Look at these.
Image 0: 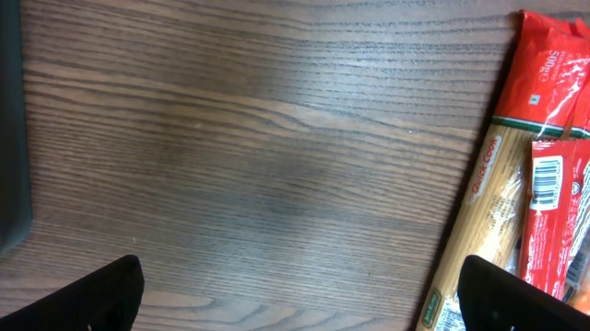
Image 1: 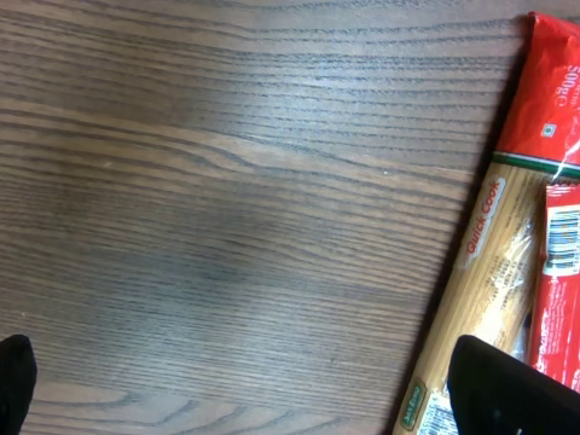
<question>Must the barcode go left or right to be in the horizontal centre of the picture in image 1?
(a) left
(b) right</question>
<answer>(a) left</answer>
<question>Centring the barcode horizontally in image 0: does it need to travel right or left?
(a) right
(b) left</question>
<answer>(b) left</answer>
